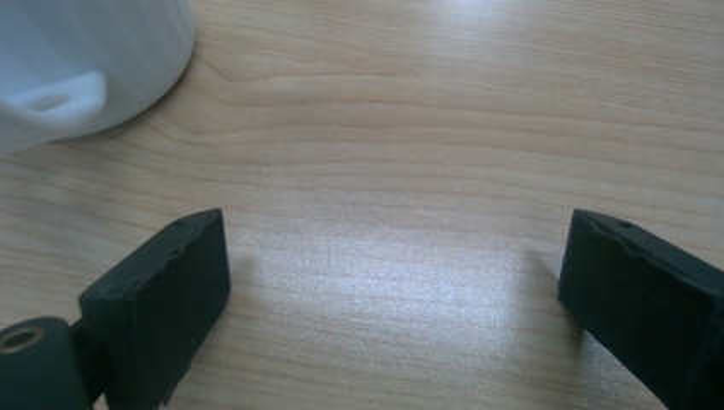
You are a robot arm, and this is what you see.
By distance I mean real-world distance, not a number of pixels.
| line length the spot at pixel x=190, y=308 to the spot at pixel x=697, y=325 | 8.5cm |
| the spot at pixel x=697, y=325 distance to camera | 5.6cm |
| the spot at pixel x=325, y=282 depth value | 10.1cm |
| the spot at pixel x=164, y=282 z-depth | 6.3cm |
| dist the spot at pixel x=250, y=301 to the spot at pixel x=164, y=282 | 3.9cm |
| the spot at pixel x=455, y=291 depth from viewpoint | 10.0cm |
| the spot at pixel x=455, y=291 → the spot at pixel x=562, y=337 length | 2.9cm |
